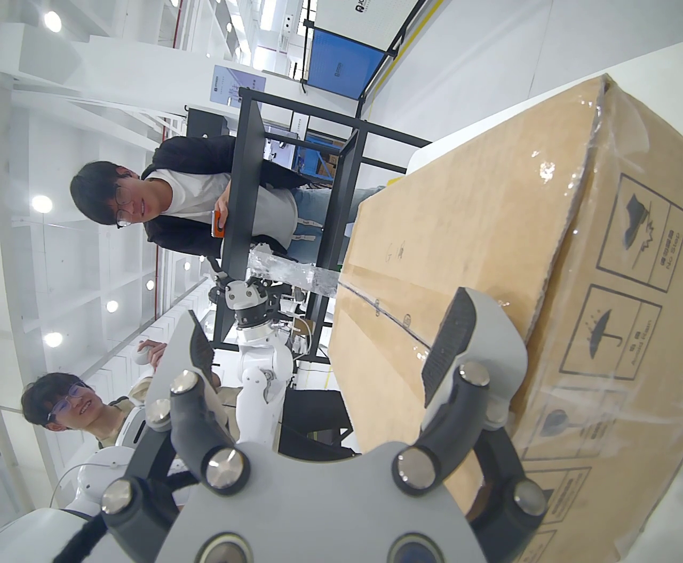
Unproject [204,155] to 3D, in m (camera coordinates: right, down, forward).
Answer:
(-0.447, -0.446, 0.859)

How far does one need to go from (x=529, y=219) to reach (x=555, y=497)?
0.112m

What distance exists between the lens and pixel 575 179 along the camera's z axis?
0.074 meters

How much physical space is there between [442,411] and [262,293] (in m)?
0.449

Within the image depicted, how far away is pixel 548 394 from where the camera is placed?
0.277 feet

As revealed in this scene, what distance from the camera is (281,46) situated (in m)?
3.860

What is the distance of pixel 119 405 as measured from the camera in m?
0.889

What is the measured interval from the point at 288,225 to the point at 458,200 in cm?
101.6

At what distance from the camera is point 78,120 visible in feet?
10.255

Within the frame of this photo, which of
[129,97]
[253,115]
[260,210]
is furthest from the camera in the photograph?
[129,97]

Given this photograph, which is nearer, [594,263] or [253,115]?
[594,263]

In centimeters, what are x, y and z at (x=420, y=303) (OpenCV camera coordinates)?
(5.3, 1.2, 15.9)

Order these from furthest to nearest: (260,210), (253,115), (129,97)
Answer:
1. (129,97)
2. (260,210)
3. (253,115)

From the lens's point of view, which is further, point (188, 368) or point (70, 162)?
point (70, 162)

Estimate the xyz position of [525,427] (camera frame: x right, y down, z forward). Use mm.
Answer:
(67, 49, 86)

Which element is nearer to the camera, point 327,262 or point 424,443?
point 424,443

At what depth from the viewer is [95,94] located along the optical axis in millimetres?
2951

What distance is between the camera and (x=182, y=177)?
85.8 centimetres

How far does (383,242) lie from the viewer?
238mm

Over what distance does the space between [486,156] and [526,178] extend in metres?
0.031

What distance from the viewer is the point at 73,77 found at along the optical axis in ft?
9.237

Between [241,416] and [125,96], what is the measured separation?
14.478 ft

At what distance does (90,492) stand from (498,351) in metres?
0.697
